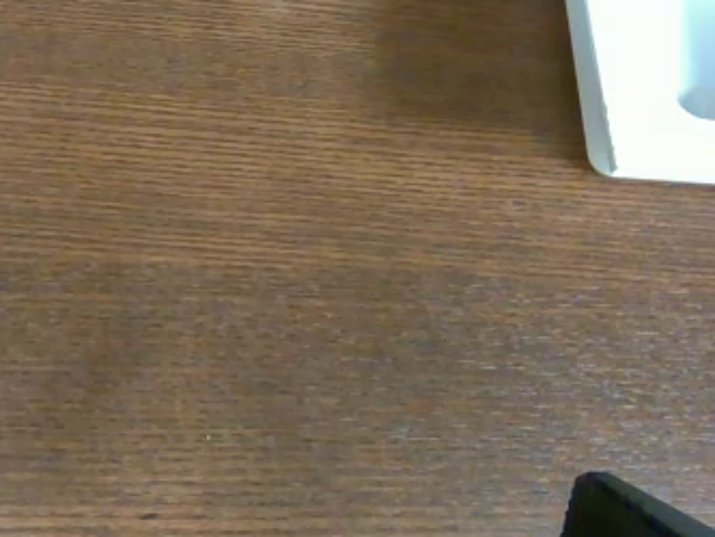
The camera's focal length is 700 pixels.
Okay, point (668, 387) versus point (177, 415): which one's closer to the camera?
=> point (177, 415)
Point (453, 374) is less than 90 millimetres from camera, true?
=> no
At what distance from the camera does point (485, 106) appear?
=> 218 millimetres
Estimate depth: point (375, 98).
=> 210 millimetres
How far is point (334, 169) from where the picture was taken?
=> 200 millimetres
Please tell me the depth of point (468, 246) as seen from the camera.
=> 203 millimetres
